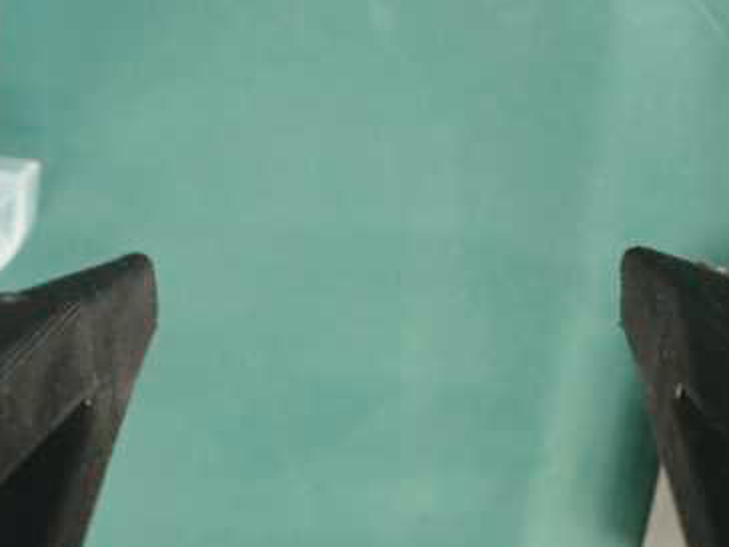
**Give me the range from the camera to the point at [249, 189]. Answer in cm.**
37.7 cm.

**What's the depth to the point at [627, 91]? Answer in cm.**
36.2 cm.

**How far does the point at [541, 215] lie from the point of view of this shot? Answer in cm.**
37.7 cm.

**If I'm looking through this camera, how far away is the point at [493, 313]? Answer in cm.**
39.0 cm.

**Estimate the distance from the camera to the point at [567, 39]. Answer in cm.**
35.7 cm.

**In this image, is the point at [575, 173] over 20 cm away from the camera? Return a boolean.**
True

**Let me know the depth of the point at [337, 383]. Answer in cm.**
40.0 cm.

